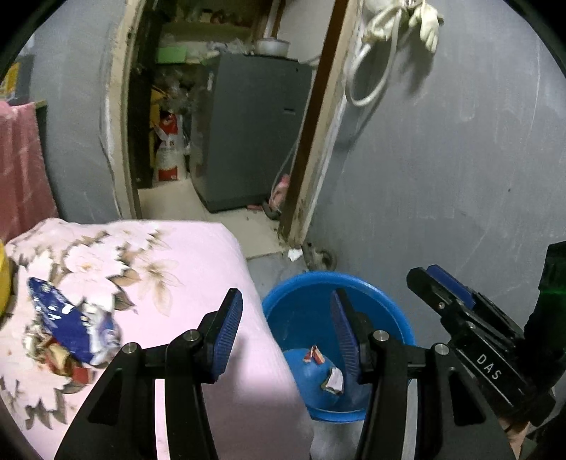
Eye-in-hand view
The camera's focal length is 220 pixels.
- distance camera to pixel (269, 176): 118.1 cm
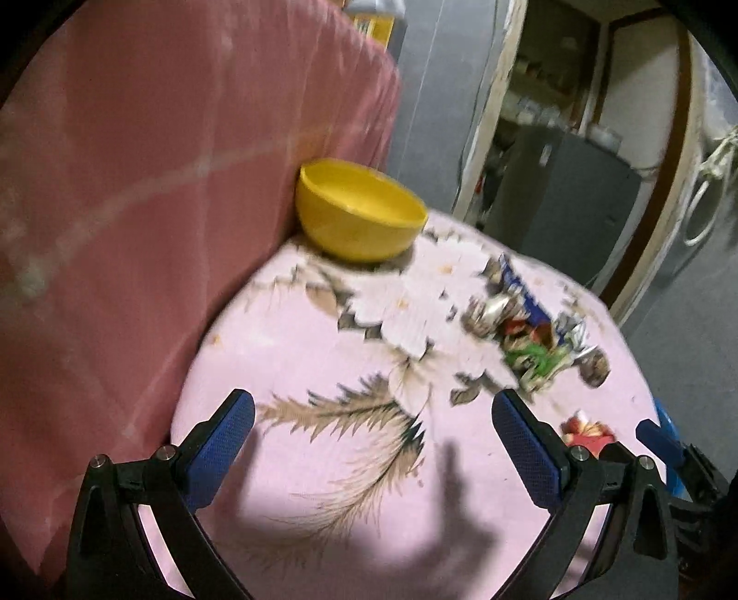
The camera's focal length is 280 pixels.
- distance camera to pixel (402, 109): 55.2 cm
